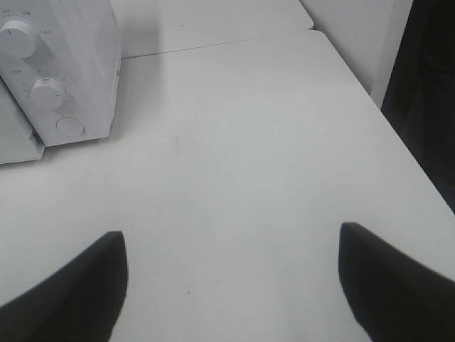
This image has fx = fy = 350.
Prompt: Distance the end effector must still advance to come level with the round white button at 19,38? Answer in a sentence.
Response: In the pointing direction, the distance still to close between the jaws and the round white button at 19,38 is 31.2 centimetres.

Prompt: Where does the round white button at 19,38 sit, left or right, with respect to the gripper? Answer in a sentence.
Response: Horizontally, the round white button at 19,38 is offset from the gripper to the left.

